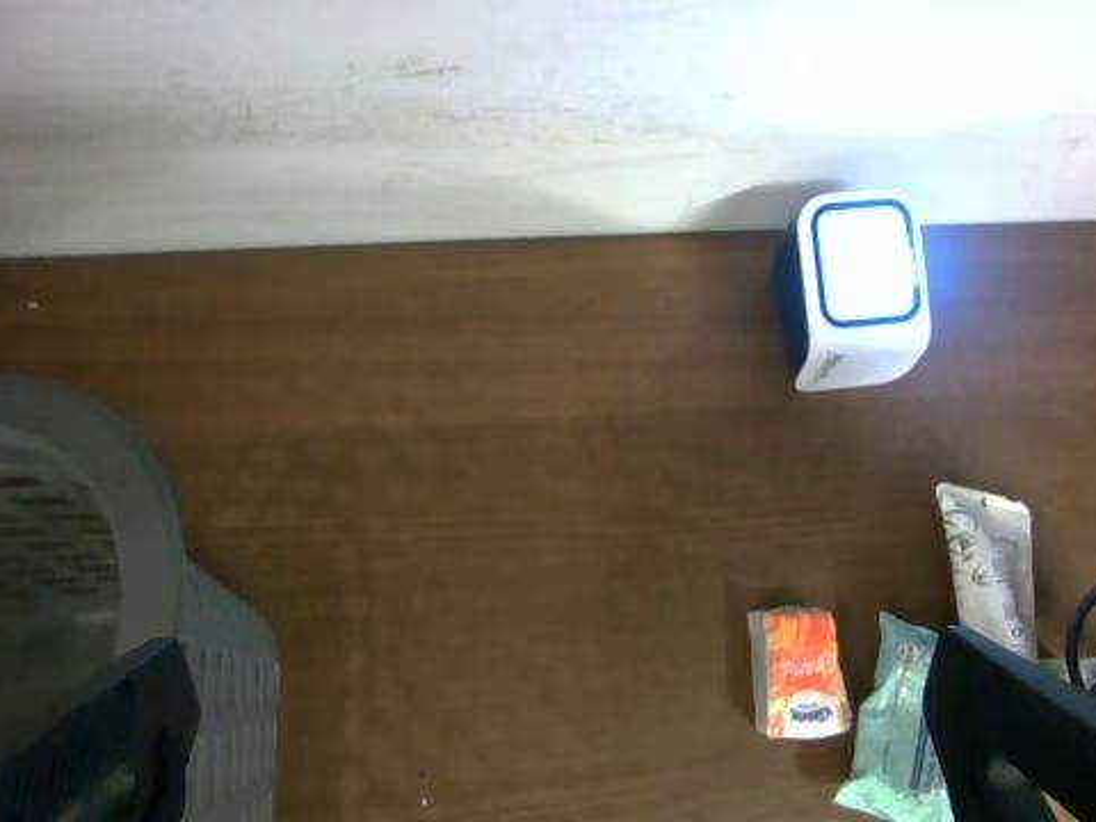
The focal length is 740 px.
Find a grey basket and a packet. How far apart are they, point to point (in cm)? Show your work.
Grey basket: at (12, 571), depth ~ 40.0 cm
Packet: at (800, 695), depth ~ 45.9 cm
Gap in the image plane ~ 45.6 cm
Depth gap = 45.9 - 40.0 = 5.9 cm
Straight-line distance = sqrt(gap in the image plane**2 + depth gap**2) = sqrt(45.6**2 + 5.9**2) = 46.0 cm
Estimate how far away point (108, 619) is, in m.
0.46
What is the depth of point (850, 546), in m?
0.52
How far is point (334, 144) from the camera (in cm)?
48.1
